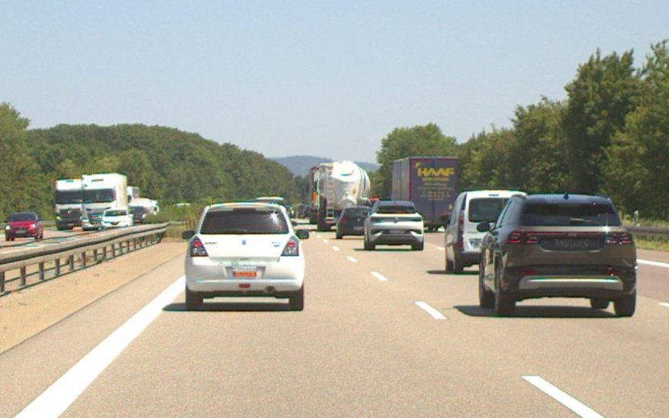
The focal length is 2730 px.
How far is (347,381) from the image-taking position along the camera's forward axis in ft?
74.8

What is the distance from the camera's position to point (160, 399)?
2072 centimetres

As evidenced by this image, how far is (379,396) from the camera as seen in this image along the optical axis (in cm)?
2132

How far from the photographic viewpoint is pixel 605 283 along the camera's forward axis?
115 ft

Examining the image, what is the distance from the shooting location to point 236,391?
21.7 m

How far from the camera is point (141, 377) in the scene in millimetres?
23581

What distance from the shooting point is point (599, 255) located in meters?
35.1

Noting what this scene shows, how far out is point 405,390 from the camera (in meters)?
21.8
